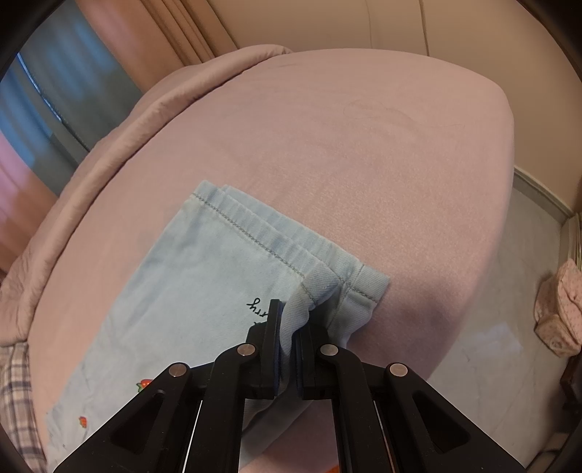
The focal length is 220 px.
With pixel (358, 306) set to zero depth, pixel (379, 119) sits at 6.7 centimetres.
With the stacked leg hems at (276, 247) set to zero depth, pixel (378, 79) sits at 8.0 centimetres.
With pixel (158, 366) set to zero depth, pixel (318, 165) sits at 3.9 centimetres.
